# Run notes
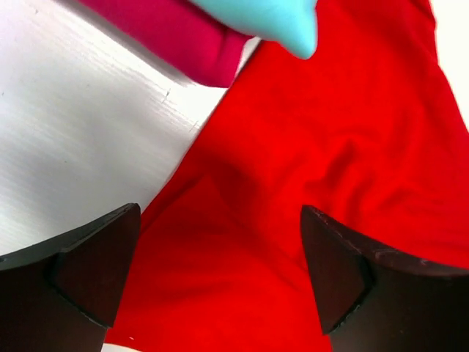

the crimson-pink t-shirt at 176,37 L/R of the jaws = left
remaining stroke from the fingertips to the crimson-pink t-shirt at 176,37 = 1.7 inches
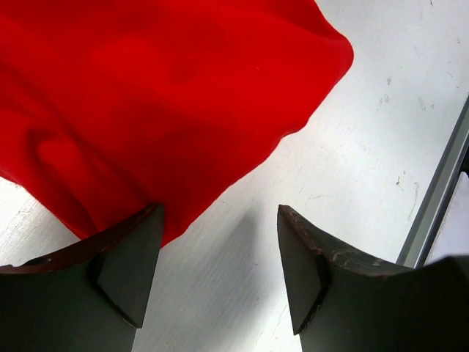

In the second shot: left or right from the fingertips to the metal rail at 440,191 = right
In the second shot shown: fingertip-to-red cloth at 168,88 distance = 2.6 inches
